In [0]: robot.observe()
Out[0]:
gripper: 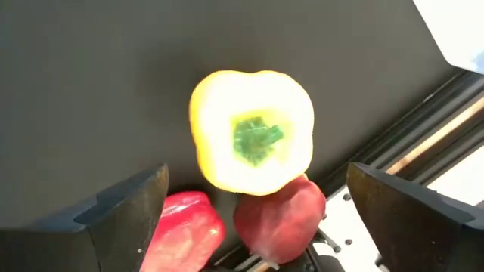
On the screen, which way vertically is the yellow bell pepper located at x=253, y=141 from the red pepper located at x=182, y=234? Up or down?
up

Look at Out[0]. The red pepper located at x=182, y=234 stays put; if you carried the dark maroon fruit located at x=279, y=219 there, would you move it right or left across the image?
left

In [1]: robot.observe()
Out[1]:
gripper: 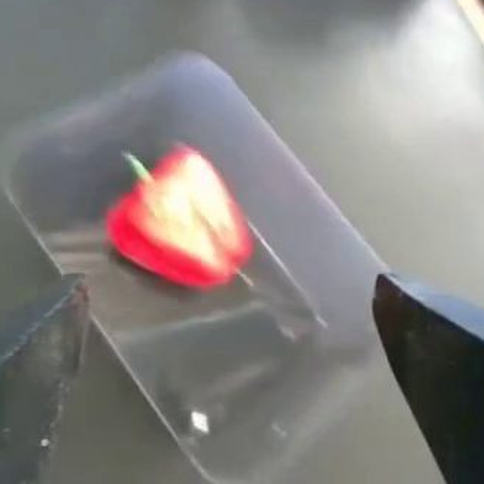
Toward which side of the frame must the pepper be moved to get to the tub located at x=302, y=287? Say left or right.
right

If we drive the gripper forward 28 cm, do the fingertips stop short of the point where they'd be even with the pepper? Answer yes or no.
no

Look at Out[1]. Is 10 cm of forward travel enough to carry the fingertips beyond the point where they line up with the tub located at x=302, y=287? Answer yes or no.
no

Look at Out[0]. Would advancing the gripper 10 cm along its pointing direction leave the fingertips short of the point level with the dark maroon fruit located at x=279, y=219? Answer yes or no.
no

